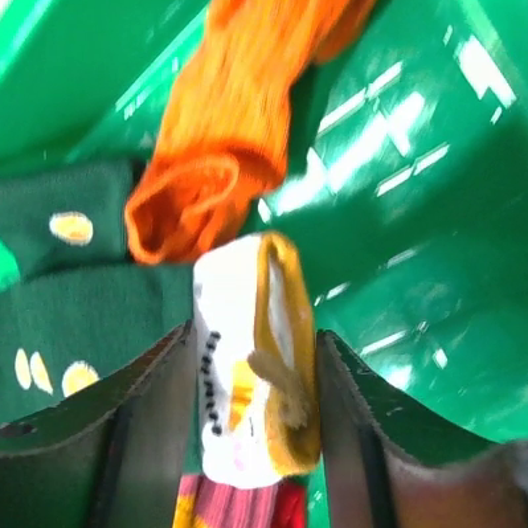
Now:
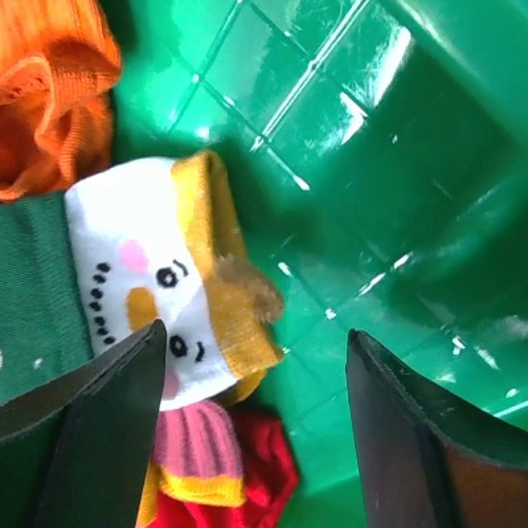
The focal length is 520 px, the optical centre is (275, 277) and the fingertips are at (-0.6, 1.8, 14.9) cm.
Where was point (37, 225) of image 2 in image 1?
[167, 291]
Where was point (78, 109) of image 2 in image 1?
[229, 201]
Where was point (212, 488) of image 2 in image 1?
out of view
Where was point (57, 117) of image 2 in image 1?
[215, 204]
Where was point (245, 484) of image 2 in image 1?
out of view
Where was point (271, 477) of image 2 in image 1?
out of view
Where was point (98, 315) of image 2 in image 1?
[207, 379]
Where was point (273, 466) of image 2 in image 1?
out of view
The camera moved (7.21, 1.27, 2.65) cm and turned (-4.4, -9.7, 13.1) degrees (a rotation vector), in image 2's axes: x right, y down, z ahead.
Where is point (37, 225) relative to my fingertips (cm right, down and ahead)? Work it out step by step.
Same point in image 1: (167, 291)
Lens distortion: small
Without the rotation = (167, 291) rotated by (4.4, 9.7, -13.1) degrees = (257, 265)
Disparity in x = 257 - 37 = 220 px
Pixels from centre = 257 - 275 = -18 px
Depth = (focal length · move right - pixels from centre · move ahead) / disparity = (520 · 7.21 - (-18) · 2.65) / 220 = (3749.2 - (-47.7)) / 220 = 3796.9 / 220 = 17.3 cm
Right of the camera = (x - centre x) · depth / focal length = (37 - 275) · 17.3 / 520 = -7.9 cm
Down from the camera = (y - centre y) · depth / focal length = (225 - 277) · 17.3 / 520 = -1.7 cm
Offset = (right, down, depth) - fingertips = (-7.9, -1.7, 17.3) - (-0.6, 1.8, 14.9) = (-7.3, -3.5, 2.4) cm
Would closing now pinch that exact spot? no
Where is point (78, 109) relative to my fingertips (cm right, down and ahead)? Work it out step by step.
Same point in image 1: (229, 201)
Lens distortion: small
Without the rotation = (229, 201) rotated by (4.4, 9.7, -13.1) degrees = (296, 163)
Disparity in x = 296 - 78 = 218 px
Pixels from centre = 296 - 275 = 21 px
Depth = (focal length · move right - pixels from centre · move ahead) / disparity = (520 · 7.21 - 21 · 2.65) / 218 = (3749.2 - 55.65) / 218 = 3693.55 / 218 = 16.9 cm
Right of the camera = (x - centre x) · depth / focal length = (78 - 275) · 16.9 / 520 = -6.4 cm
Down from the camera = (y - centre y) · depth / focal length = (109 - 277) · 16.9 / 520 = -5.5 cm
Offset = (right, down, depth) - fingertips = (-6.4, -5.5, 16.9) - (-0.6, 1.8, 14.9) = (-5.8, -7.3, 2.0) cm
Would closing now pinch that exact spot? no
